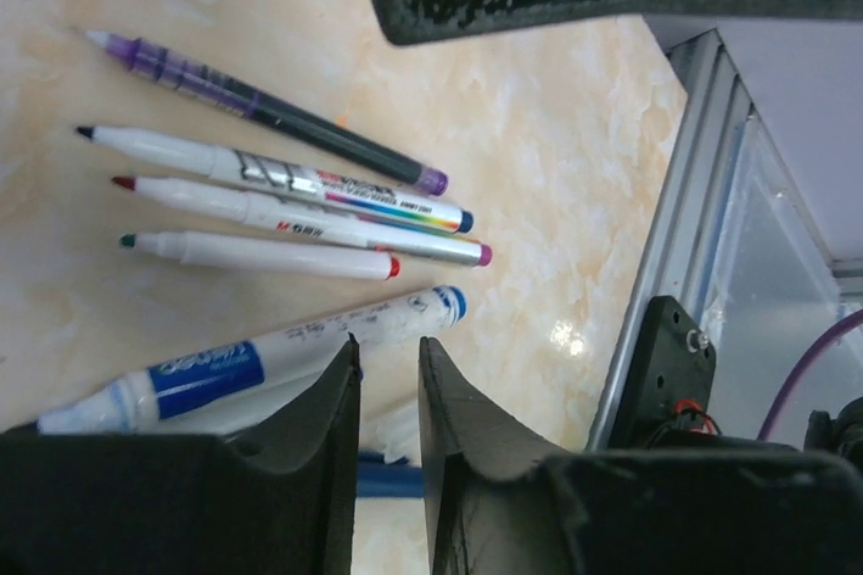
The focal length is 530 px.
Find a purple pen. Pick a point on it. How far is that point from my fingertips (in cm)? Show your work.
Where the fingertips would meet: at (393, 351), depth ≈ 14.9 cm
Purple pen: at (150, 60), depth ≈ 13.9 cm
Ahead = object depth - fingertip depth = 13.9 - 14.9 = -1.0 cm
Right of the fingertips ≈ -6.5 cm
Down from the fingertips ≈ -7.8 cm
Straight-line distance = sqrt(ahead^2 + right^2 + down^2) = sqrt((-1.0)^2 + (-6.5)^2 + (-7.8)^2) = 10.2 cm
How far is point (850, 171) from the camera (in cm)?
42.1
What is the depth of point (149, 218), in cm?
14.1
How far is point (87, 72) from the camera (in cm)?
13.5
